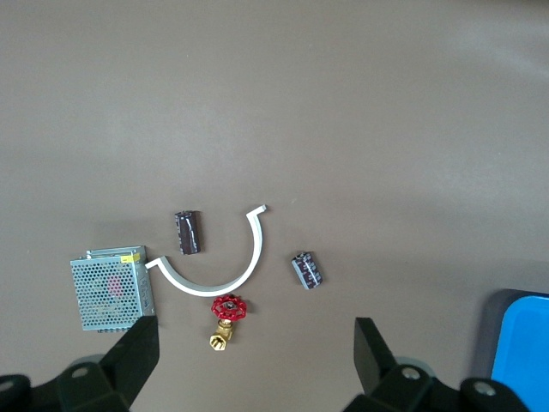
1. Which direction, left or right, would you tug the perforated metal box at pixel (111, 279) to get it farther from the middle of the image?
left
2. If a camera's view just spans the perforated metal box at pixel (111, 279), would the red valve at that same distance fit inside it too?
yes
